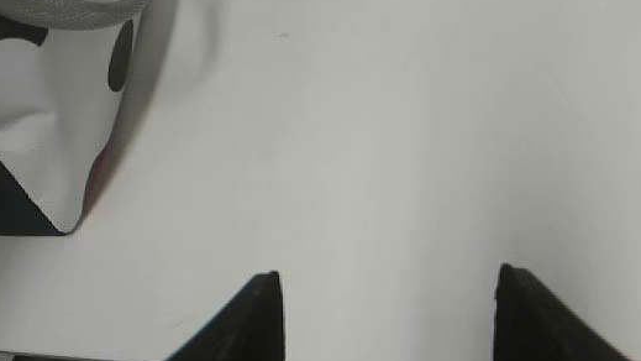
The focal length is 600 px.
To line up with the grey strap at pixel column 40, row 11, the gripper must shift left.
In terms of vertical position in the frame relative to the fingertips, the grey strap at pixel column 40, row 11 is further up.
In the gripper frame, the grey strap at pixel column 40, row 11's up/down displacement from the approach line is 2.9 cm up.
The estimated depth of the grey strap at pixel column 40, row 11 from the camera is 28.8 cm.
